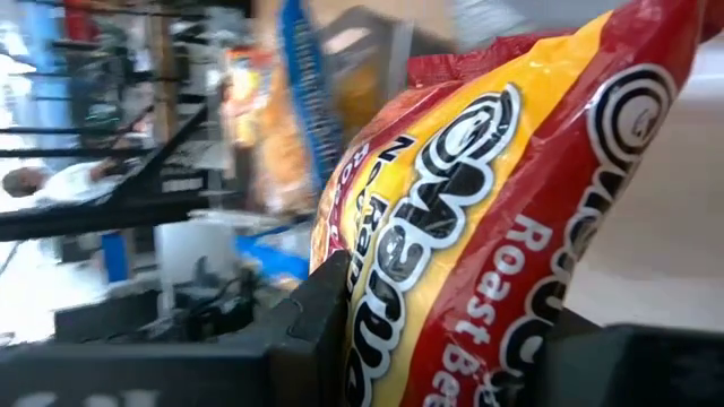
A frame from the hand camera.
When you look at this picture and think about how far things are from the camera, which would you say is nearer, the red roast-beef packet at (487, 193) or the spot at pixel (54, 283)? The red roast-beef packet at (487, 193) is nearer.
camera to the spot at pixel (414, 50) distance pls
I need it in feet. Estimated at 0.8 ft.
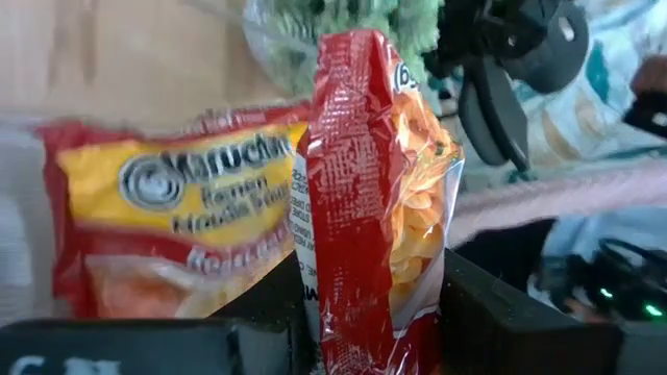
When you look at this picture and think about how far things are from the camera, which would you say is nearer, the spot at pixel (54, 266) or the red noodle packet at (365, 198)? The red noodle packet at (365, 198) is nearer.
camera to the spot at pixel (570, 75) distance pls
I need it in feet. Estimated at 4.7 ft.
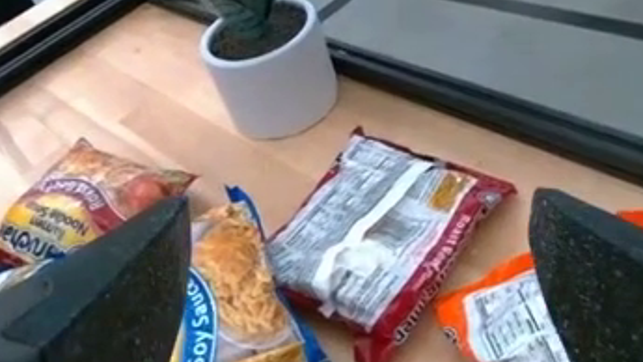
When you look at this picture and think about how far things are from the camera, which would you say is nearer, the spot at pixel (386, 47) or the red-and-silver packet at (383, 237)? The red-and-silver packet at (383, 237) is nearer.
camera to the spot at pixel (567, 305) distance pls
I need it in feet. Estimated at 0.3 ft.
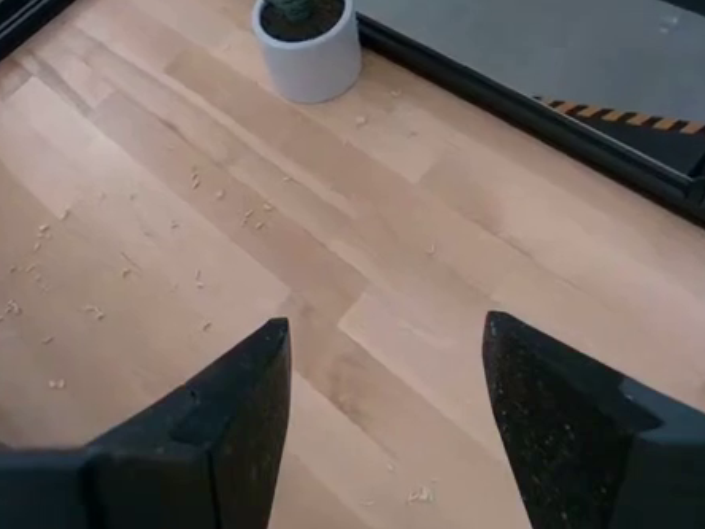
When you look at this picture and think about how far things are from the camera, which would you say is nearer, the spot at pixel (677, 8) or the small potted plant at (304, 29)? The small potted plant at (304, 29) is nearer.
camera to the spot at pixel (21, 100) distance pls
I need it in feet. Estimated at 1.9 ft.
